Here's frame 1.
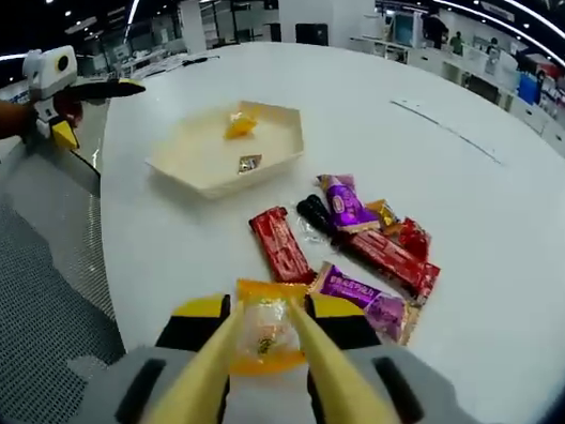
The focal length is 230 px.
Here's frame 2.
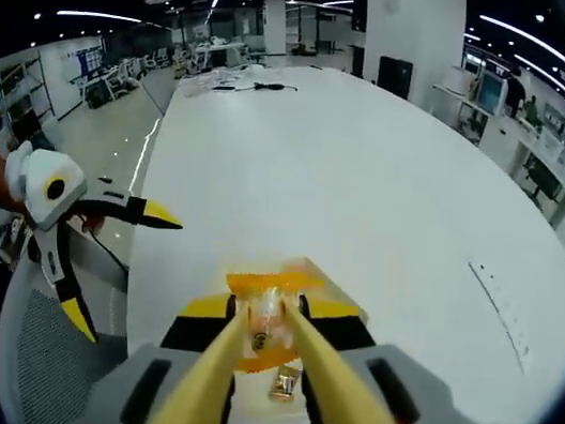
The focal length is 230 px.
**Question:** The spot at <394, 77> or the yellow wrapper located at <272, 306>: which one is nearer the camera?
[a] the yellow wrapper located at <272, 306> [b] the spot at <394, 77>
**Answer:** a

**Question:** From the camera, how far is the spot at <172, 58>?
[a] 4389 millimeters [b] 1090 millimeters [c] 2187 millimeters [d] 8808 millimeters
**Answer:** a

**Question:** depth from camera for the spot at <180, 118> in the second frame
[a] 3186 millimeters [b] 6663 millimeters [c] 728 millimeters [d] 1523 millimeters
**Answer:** c

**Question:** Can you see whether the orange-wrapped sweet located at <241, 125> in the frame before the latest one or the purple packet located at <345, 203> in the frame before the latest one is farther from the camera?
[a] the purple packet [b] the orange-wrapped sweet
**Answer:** b

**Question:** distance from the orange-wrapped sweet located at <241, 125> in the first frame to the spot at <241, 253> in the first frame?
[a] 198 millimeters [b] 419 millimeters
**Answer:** a

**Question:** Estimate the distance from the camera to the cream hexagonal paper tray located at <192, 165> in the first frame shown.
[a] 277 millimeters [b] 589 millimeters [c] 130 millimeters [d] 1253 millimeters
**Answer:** a

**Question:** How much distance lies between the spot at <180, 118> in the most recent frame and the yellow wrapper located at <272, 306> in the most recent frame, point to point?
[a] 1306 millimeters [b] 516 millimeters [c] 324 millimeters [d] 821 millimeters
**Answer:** d

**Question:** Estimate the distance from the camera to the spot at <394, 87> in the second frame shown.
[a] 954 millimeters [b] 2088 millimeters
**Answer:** b

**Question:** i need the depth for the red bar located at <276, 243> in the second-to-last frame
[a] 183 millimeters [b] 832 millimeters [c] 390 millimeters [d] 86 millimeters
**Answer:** a

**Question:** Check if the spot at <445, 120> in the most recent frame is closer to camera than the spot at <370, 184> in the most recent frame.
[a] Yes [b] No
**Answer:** b

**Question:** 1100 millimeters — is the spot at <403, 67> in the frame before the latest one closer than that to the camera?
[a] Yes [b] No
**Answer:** a

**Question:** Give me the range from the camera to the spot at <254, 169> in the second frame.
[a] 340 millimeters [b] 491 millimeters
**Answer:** b

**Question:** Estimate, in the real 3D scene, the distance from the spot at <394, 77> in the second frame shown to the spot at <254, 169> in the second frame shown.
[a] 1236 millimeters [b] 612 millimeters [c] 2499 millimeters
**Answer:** c

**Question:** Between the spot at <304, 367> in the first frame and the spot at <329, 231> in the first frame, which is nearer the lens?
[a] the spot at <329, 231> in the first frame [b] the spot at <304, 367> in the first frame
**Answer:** b

